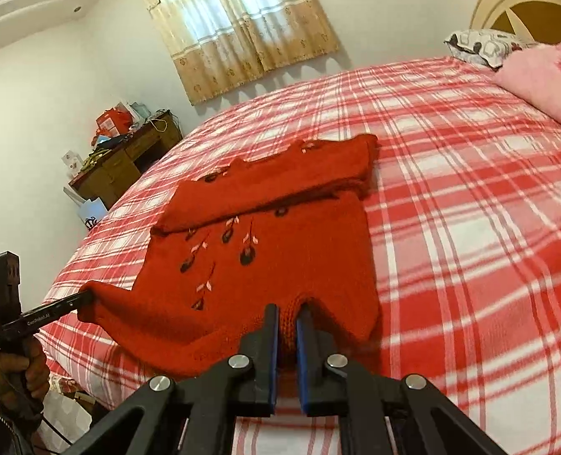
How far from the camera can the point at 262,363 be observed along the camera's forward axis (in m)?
0.076

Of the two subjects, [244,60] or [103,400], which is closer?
[103,400]

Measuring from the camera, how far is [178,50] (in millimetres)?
1909

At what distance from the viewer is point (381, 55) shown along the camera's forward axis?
5.582ft

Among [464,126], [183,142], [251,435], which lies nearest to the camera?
[251,435]

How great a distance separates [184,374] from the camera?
6.86 inches

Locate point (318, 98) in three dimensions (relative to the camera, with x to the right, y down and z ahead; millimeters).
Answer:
(134, -471, 838)

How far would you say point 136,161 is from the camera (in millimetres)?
2104

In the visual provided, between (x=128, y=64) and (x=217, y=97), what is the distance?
1.209 meters

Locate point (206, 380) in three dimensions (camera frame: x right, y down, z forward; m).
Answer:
(-0.023, 0.046, 0.066)

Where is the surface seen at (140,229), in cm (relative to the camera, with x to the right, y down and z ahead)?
(-33.3, -0.1, 54.5)

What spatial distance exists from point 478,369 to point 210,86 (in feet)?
8.613

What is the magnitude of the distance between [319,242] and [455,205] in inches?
6.10

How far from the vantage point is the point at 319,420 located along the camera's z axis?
0.455 feet

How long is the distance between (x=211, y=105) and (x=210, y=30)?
800 mm

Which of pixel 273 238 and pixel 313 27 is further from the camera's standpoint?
pixel 313 27

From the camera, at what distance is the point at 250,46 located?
1.807 metres

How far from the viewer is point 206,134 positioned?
1056 mm

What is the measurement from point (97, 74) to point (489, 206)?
10.961 feet

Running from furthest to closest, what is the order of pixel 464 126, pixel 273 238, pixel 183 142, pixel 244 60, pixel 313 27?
pixel 244 60 → pixel 313 27 → pixel 183 142 → pixel 464 126 → pixel 273 238

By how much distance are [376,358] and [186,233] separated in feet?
1.128

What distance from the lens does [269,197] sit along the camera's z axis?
362 millimetres

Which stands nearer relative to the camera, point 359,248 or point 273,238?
point 359,248
